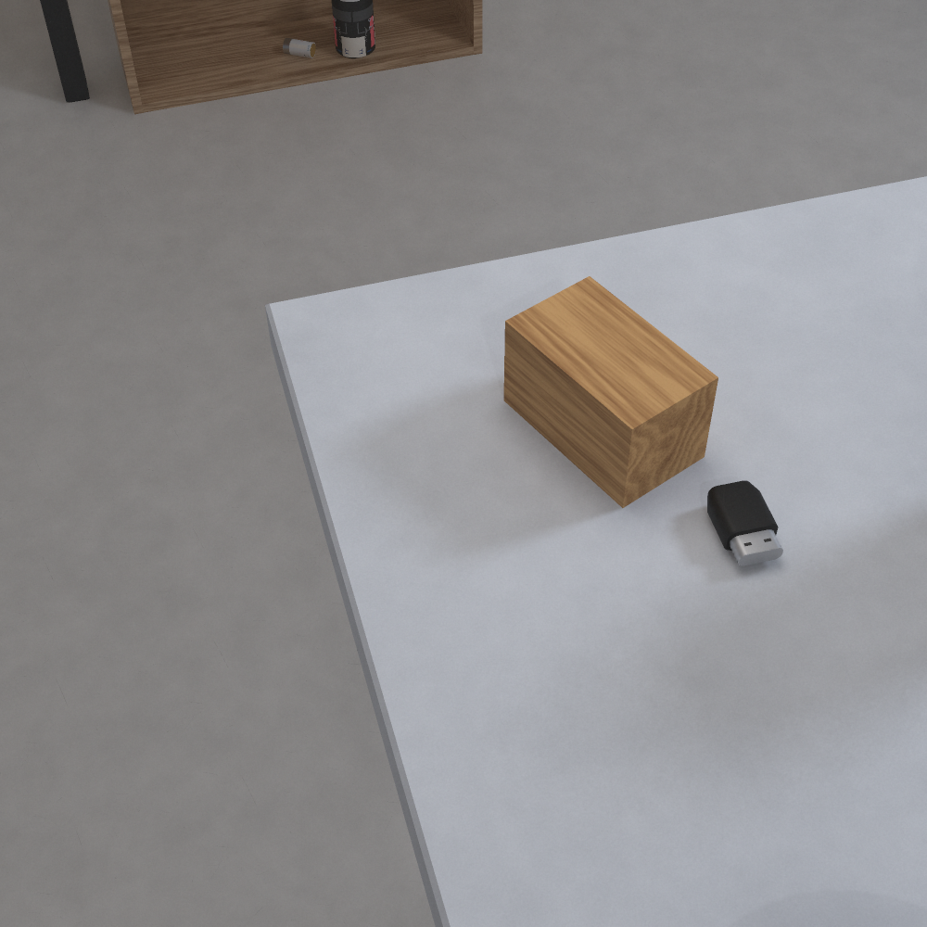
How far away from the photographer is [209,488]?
1.735m

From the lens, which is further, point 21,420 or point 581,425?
point 21,420

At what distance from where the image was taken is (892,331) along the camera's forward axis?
2.023ft

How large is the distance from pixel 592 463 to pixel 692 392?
2.00 inches

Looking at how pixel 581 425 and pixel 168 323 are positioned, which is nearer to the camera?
pixel 581 425

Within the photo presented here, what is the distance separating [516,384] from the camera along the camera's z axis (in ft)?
1.882

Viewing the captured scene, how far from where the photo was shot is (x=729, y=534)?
52.7cm

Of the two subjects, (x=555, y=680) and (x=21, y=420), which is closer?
(x=555, y=680)

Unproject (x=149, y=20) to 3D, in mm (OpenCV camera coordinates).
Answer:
(-532, -750, 2356)

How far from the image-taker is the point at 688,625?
0.512m

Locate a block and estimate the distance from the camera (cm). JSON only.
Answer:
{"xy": [608, 389], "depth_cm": 53.0}

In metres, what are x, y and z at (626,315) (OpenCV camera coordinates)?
(0.065, -0.059, 0.558)

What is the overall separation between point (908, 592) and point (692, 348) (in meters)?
0.149

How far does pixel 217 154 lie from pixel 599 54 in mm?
683

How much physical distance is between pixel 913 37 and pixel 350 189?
3.416 feet

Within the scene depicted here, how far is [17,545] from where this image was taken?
5.500ft

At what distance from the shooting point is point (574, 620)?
514mm

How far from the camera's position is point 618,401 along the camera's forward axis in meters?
0.526
